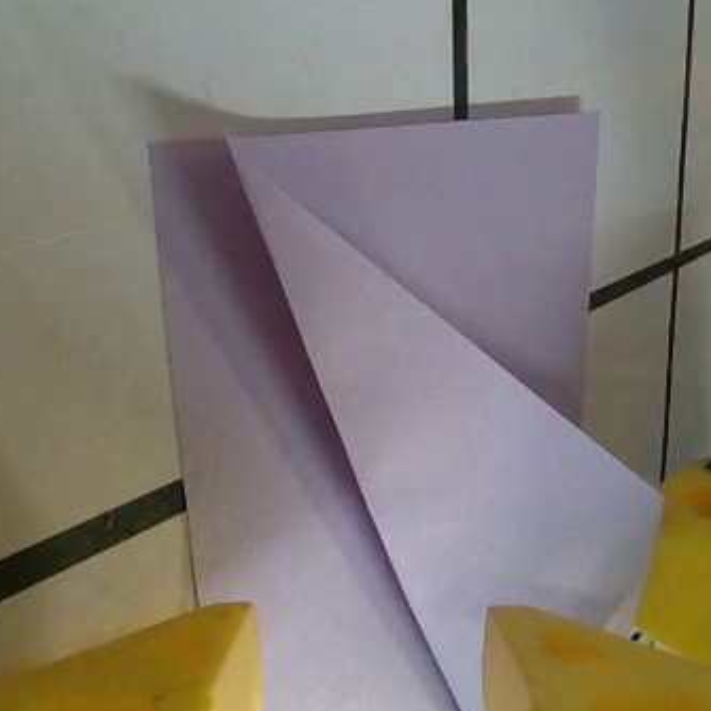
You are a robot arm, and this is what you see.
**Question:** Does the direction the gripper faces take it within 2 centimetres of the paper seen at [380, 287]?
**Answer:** No.

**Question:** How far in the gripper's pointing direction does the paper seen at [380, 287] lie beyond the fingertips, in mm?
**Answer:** About 26 millimetres.

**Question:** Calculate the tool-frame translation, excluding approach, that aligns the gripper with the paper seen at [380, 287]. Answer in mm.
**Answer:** 2 millimetres right, then 32 millimetres up.

